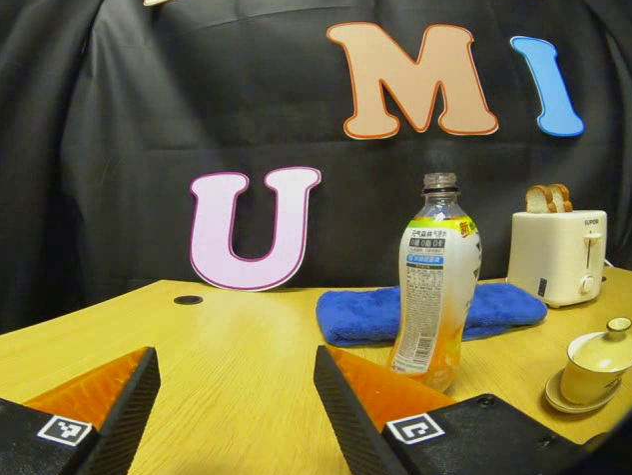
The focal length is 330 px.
[request] How far into the scene is the surface at (1, 246), counting from the camera?
[reply] around 43.0 cm
[request] How far back from the lens is the surface at (353, 145)?
[reply] around 69.7 cm
[request] Is the surface at (119, 429) or is the surface at (323, 326) the farther one from the camera?
[reply] the surface at (323, 326)
[request] Estimate how far from the lens the surface at (284, 183) is.
[reply] around 72.3 cm
